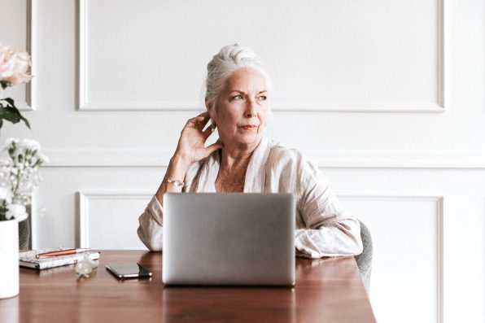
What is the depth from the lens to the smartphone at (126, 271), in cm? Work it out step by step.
Edges: (108, 271), (149, 271)
Real span across the view ≈ 10.6 cm
Apparent span = 149 − 108 = 41 px
Focal length ≈ 610 px
Depth = focal length × real span ÷ apparent span = 610 × 10.6 ÷ 41 = 157.7 cm
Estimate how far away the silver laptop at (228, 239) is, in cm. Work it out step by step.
Edges: (162, 239), (294, 239)
Real span across the view ≈ 29.3 cm
Apparent span = 294 − 162 = 132 px
Depth = focal length × real span ÷ apparent span = 610 × 29.3 ÷ 132 = 135.4 cm
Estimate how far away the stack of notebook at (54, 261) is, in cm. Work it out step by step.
Edges: (19, 260), (99, 257)
Real span across the view ≈ 22.5 cm
Apparent span = √((99 − 19)² + (260 − 257)²) = 80 px
Depth = focal length × real span ÷ apparent span = 610 × 22.5 ÷ 80 = 171.6 cm
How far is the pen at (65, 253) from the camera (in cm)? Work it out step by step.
Edges: (35, 255), (89, 249)
Real span across the view ≈ 15.6 cm
Apparent span = √((89 − 35)² + (255 − 249)²) = 54 px
Depth = focal length × real span ÷ apparent span = 610 × 15.6 ÷ 54 = 176.2 cm
